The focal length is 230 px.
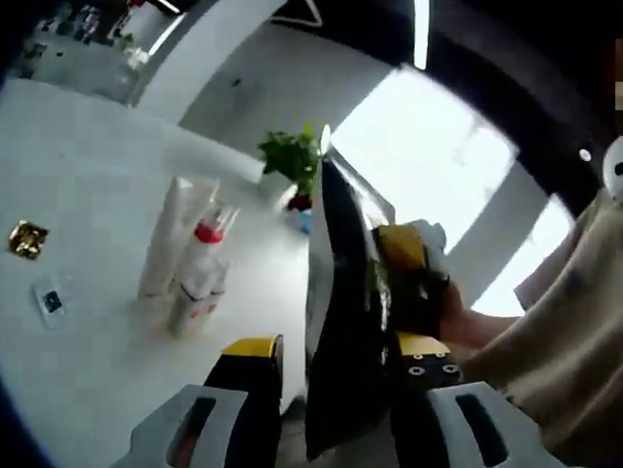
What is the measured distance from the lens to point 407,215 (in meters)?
2.15

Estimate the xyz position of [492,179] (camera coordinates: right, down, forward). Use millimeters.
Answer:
(1822, -563, 1801)

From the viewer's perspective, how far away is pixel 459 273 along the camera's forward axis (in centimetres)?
196.0

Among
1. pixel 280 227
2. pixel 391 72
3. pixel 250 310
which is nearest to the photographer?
pixel 250 310

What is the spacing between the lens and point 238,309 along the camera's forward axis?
363mm

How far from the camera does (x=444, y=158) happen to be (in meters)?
1.97

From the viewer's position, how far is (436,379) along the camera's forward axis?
0.06m

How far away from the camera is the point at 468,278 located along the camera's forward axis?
1925 millimetres

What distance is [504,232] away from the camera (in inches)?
69.69

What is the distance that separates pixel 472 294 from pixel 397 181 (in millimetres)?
1401

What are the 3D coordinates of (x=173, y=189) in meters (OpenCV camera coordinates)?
(-0.119, -0.038, 0.173)

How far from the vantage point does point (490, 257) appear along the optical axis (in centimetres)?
183.5

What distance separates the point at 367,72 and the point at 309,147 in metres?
1.97

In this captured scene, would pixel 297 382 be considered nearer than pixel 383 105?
Yes

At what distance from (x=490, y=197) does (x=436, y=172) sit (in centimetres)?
63.9

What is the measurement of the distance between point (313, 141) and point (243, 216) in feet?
1.78

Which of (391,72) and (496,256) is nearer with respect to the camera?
(496,256)

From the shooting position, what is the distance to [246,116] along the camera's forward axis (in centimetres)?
255.7

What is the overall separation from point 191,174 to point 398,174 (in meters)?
1.98

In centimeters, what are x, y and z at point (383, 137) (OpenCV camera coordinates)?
(72.3, -99.2, 217.2)

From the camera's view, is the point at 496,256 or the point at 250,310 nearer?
the point at 250,310

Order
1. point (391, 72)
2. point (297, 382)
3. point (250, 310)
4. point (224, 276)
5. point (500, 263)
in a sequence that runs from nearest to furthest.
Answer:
point (224, 276)
point (297, 382)
point (250, 310)
point (500, 263)
point (391, 72)

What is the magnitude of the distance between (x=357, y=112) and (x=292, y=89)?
33.21 inches
